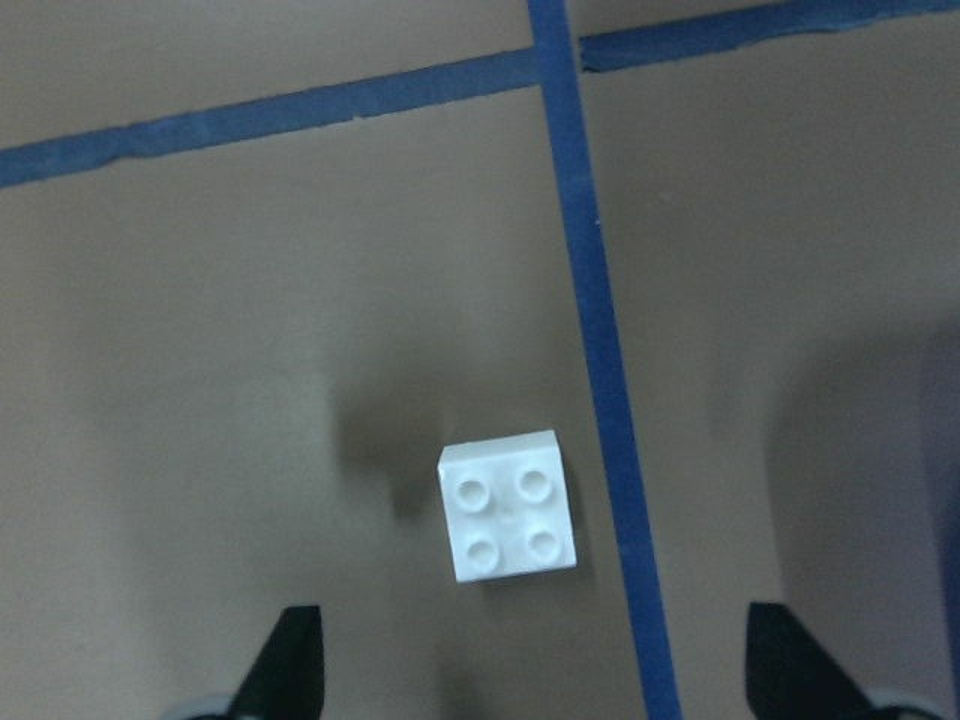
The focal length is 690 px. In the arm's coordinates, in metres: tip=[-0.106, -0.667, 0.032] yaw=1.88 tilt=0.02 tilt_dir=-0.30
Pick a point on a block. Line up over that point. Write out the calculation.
Block: pixel (501, 486)
Where the gripper would land: (532, 579)
Offset right in the picture: about -0.008 m
Offset up in the picture: about 0.022 m
Picture right, in the arm's axes = (cos(yaw), sin(yaw)) = (cos(1.88), sin(1.88)) = (-0.304, 0.953)
Picture up, in the arm's axes = (-sin(yaw), cos(yaw)) = (-0.953, -0.304)
Move = offset right * picture right + offset up * picture up = -0.008 * (-0.304, 0.953) + 0.022 * (-0.953, -0.304) = (-0.019, -0.014) m
Goal = tip + move = (-0.106, -0.667) + (-0.019, -0.014) = (-0.125, -0.681) m
Distance to move = sqrt((-0.019)^2 + (-0.014)^2) = 0.024 m
Lined up to begin with (within 0.02 m)? 0.024 >= 0.02, so no
